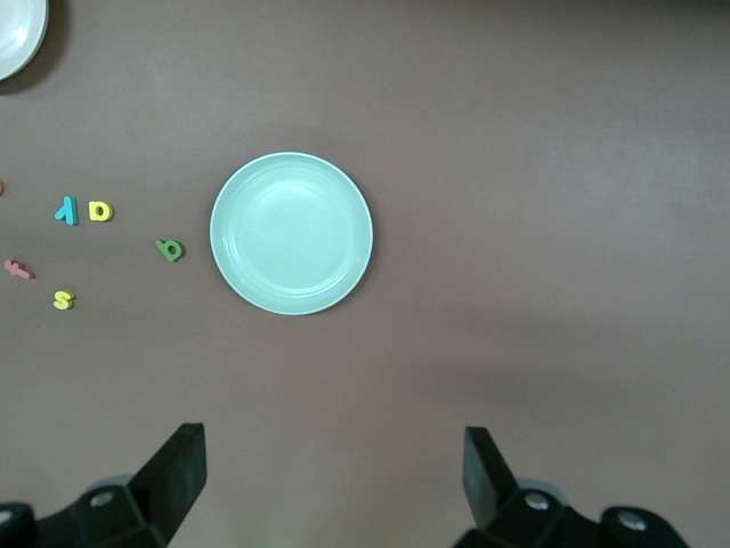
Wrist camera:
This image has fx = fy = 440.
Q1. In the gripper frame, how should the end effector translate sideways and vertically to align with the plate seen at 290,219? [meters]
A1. 0.083 meters to the left, 0.084 meters up

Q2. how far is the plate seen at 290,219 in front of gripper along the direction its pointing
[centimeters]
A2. Approximately 40.6 centimeters

